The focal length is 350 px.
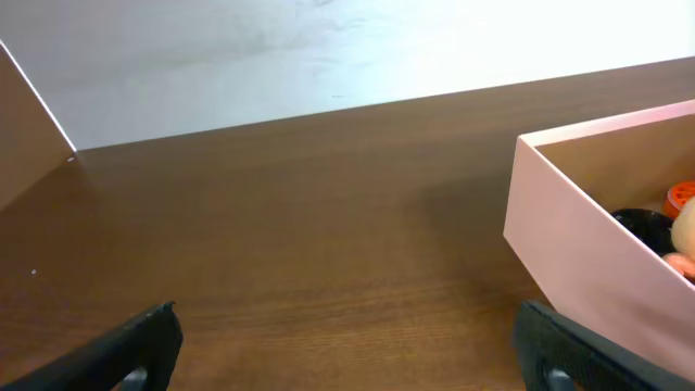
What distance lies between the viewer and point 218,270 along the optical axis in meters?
0.348

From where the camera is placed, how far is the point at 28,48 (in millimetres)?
562

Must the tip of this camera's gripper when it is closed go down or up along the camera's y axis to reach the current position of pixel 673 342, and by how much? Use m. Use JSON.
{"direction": "down", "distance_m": 0.034}

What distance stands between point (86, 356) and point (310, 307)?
0.240 metres

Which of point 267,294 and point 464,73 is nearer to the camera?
point 267,294

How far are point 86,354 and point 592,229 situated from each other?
231 mm

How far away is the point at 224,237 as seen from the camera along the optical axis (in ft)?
1.277

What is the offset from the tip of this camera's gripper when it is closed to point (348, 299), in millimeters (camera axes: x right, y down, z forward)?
(0, 53, 201)

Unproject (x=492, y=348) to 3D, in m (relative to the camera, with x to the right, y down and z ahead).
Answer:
(0.099, 0.105, 0.243)

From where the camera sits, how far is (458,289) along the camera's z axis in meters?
0.287

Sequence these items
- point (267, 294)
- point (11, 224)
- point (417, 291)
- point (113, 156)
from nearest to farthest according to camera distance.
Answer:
point (417, 291) → point (267, 294) → point (11, 224) → point (113, 156)

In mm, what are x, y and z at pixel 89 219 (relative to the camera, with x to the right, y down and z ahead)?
(-346, 31, 465)

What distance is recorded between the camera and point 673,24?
53.5 centimetres

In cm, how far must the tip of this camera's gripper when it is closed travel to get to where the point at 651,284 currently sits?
16.2

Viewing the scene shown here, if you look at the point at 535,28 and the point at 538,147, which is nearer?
the point at 538,147

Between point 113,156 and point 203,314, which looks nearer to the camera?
point 203,314

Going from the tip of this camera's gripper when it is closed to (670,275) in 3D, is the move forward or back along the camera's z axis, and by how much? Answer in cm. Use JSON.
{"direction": "forward", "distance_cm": 6.0}

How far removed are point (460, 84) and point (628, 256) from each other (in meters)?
0.474

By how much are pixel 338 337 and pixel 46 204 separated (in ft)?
1.694

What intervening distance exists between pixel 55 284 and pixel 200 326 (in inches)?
7.89

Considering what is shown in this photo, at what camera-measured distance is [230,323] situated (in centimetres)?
29.6

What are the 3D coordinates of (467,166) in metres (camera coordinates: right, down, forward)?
(0.141, -0.036, 0.421)

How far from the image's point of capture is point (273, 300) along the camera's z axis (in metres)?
0.308

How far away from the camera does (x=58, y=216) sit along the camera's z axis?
484mm

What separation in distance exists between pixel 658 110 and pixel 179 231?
0.470m

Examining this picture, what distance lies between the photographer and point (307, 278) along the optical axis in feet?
1.055

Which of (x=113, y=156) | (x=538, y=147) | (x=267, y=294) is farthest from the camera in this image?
(x=113, y=156)
